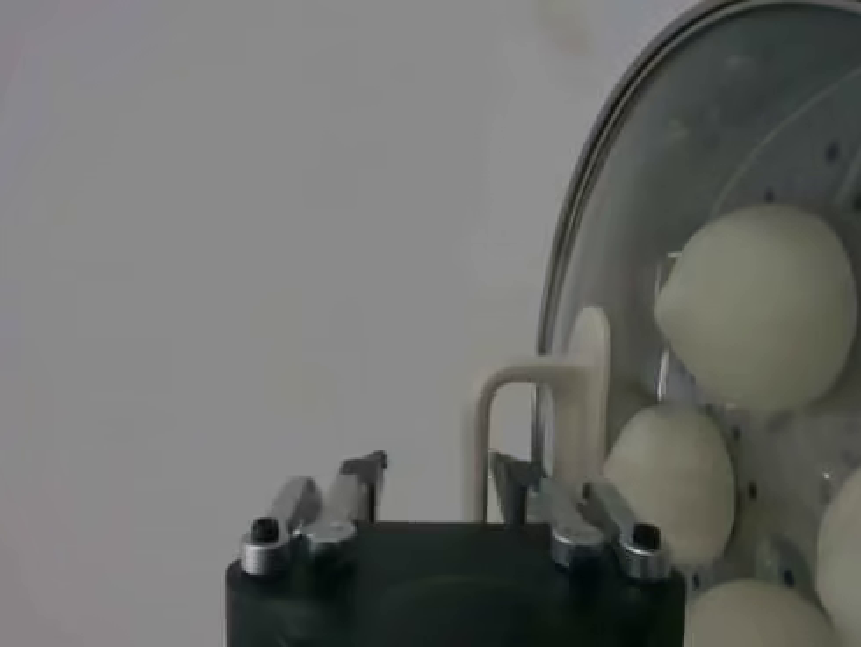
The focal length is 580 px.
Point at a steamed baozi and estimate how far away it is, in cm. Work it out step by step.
Pixel: (758, 303)
Opposite edges: (716, 218), (809, 404)
Span in the image = sqrt((809 - 716)**2 + (404 - 218)**2) = 208 px
True span ~ 7.7 cm
Depth = focal length * true span / span in the image = 580 * 7.7 / 208 = 21.5 cm
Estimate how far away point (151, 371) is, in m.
0.514
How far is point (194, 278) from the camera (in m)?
0.513
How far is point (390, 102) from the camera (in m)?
0.512
